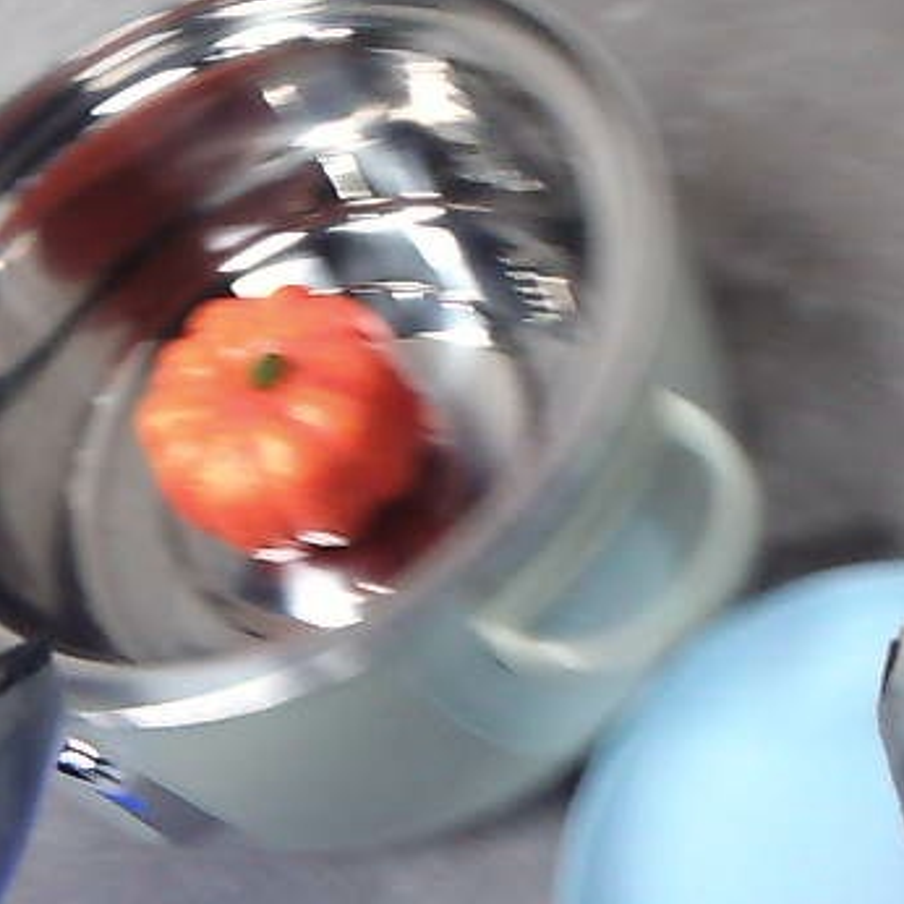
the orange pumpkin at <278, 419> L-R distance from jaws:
left: 0.05m
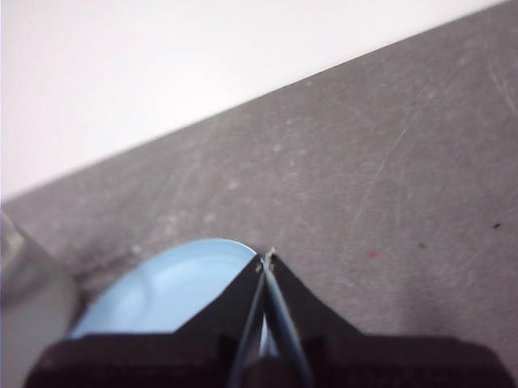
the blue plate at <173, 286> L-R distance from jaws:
left: 0.09m
